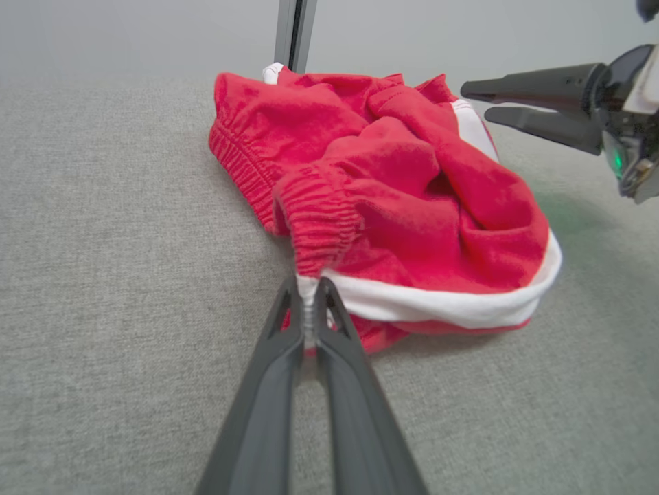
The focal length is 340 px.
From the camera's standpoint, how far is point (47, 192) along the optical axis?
0.160m

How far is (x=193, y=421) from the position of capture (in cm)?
10.9

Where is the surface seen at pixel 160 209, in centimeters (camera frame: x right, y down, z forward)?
(-8.6, -2.0, 16.9)

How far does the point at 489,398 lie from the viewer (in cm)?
14.2

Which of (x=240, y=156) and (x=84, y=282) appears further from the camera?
(x=240, y=156)

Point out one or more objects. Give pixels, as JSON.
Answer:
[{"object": "garment", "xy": [398, 199]}]

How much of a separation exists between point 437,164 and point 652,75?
95 millimetres

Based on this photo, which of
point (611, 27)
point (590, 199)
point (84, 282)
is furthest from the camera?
point (611, 27)

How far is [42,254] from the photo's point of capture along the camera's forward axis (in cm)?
13.6

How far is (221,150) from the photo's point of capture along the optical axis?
18.3cm

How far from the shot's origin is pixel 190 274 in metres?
0.145

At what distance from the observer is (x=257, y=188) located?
6.71 inches

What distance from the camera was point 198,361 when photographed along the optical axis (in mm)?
122

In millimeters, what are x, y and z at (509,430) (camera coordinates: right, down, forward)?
(73, 75, 135)

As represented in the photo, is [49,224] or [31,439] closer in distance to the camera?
[31,439]

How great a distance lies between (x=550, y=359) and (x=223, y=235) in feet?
0.558

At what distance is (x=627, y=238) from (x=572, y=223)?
0.050 m

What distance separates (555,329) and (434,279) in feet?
0.285
